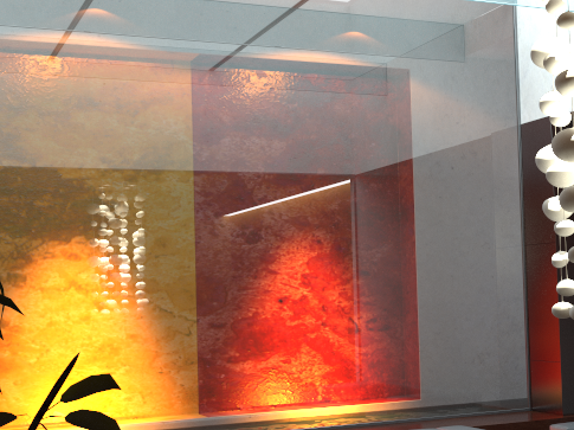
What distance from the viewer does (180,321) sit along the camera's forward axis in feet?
25.1

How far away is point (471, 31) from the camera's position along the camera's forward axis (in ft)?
28.5

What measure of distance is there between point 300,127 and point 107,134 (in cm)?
145

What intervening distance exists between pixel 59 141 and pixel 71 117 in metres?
0.19

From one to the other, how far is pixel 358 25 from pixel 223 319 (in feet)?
8.37

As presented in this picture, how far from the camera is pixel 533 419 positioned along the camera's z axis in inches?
314

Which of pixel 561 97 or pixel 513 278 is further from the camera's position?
pixel 513 278

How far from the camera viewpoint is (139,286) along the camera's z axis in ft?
24.9

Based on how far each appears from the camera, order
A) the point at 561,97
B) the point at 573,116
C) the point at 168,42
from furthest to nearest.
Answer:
the point at 573,116 > the point at 168,42 > the point at 561,97

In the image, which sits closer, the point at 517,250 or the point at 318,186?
the point at 318,186

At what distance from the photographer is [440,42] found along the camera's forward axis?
8588 mm

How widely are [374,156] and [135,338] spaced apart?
2323mm

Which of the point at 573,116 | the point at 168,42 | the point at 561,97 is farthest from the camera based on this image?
the point at 573,116

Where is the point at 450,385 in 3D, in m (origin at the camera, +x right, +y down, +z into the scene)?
(1.31, 1.38, 8.36)

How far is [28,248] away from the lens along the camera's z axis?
290 inches

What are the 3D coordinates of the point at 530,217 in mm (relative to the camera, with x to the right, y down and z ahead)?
(2031, 18, 8608)

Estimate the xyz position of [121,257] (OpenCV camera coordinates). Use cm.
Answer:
(-116, 30, 756)

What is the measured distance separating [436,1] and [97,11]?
2739 mm

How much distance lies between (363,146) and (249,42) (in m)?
1.19

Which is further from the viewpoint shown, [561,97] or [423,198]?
[423,198]

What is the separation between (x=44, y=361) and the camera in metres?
7.32

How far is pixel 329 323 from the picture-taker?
8.04 meters

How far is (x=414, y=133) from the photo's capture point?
8.43 m
